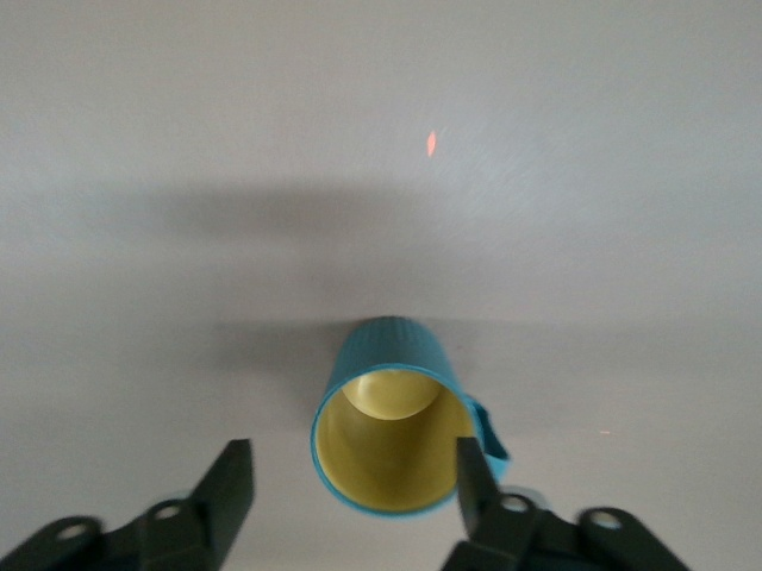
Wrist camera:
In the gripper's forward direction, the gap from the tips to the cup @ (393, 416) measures six inches.
